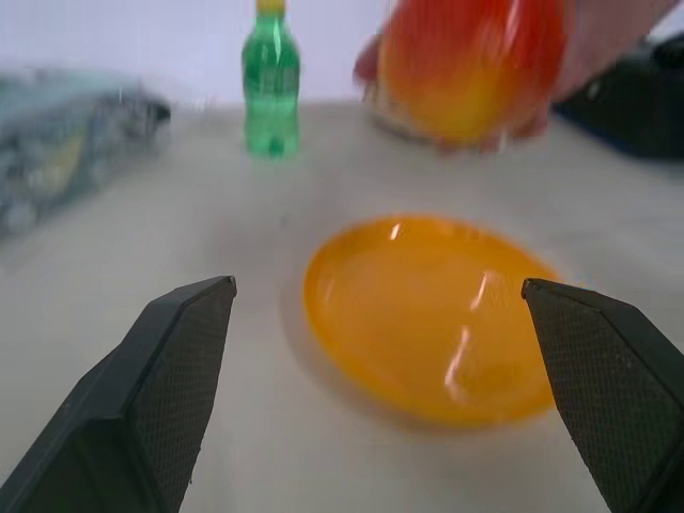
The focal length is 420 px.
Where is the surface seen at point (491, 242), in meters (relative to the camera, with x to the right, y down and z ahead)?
(0.125, -0.013, 0.353)

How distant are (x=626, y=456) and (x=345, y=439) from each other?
18.1 cm

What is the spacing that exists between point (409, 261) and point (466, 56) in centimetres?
21.8

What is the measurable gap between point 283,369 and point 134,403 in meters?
0.206

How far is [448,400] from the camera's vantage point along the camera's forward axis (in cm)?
23.9

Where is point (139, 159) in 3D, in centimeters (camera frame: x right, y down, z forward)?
(-21.9, -10.6, 45.3)

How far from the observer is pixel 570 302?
0.277 feet

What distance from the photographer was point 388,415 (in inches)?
9.46

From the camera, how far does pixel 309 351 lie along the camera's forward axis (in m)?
0.270

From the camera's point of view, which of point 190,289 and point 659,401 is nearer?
point 659,401

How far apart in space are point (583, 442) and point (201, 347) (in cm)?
7.5

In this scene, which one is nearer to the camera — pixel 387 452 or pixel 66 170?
pixel 387 452

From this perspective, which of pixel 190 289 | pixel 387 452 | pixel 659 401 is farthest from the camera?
pixel 387 452

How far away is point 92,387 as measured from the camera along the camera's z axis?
0.061m

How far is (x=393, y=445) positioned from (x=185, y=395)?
0.601ft

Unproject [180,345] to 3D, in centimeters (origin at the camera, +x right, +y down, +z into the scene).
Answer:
(-2.8, 1.5, 7.2)

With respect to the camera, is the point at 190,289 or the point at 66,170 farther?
the point at 66,170

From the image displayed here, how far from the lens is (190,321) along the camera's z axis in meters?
0.077

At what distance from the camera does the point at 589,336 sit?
3.06 inches

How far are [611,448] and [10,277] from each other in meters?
0.373

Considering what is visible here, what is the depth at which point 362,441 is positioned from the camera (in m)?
0.229

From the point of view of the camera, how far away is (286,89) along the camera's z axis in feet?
1.497

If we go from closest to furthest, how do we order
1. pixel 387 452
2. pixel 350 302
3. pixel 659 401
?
1. pixel 659 401
2. pixel 387 452
3. pixel 350 302
